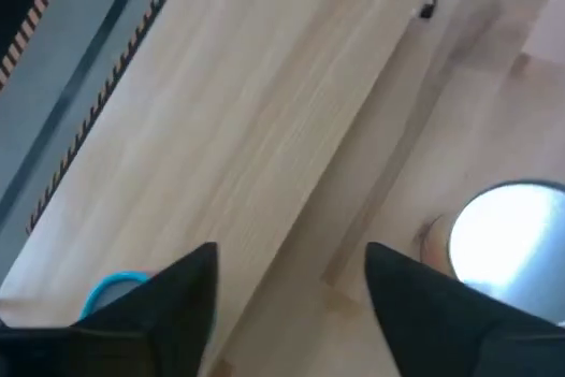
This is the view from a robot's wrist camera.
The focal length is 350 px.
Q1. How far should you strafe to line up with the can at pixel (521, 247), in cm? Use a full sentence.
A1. Relative to the jaws, the side-to-side position of the can at pixel (521, 247) is 10.4 centimetres to the right.

